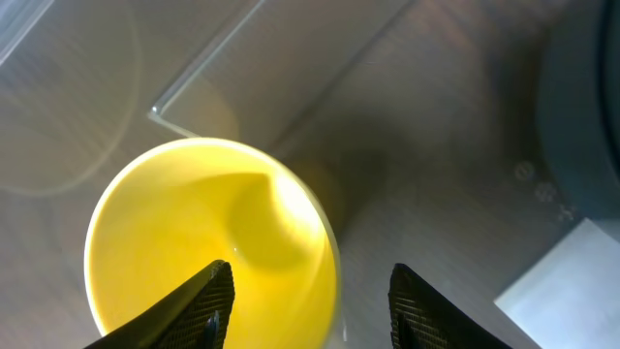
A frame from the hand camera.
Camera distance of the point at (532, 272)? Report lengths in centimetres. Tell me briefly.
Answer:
Around 16.0 centimetres.
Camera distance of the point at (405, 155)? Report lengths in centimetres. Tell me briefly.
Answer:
Around 16.9 centimetres.
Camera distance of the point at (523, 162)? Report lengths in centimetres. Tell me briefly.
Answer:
Around 16.2 centimetres.
